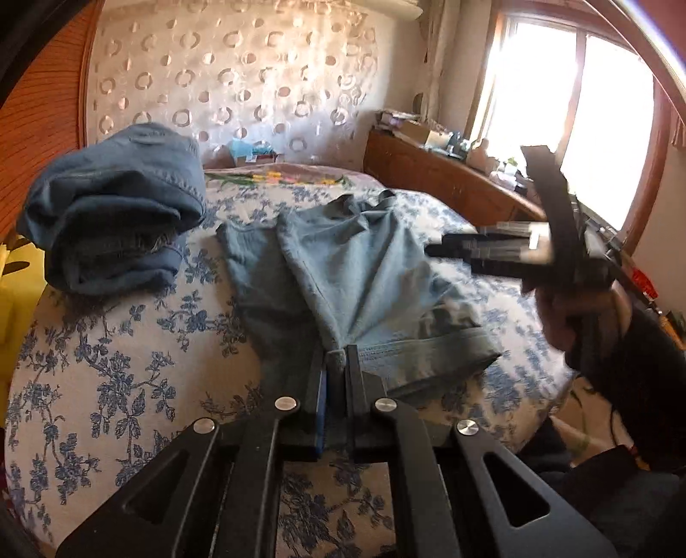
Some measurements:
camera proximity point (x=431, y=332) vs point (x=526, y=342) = Point (x=431, y=332).
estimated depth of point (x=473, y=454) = 5.4 centimeters.
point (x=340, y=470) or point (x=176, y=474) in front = Point (x=176, y=474).
